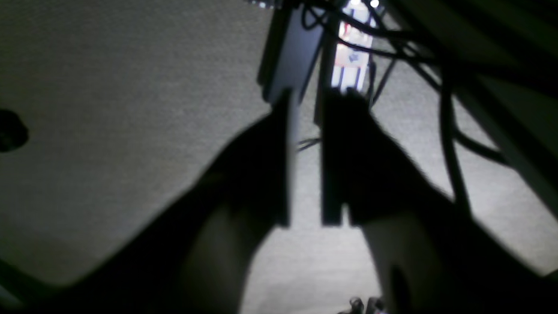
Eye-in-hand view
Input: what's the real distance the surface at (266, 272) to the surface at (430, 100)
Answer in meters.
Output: 0.754 m
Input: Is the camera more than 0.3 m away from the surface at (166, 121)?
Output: Yes
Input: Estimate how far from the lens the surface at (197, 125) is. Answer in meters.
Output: 0.695 m
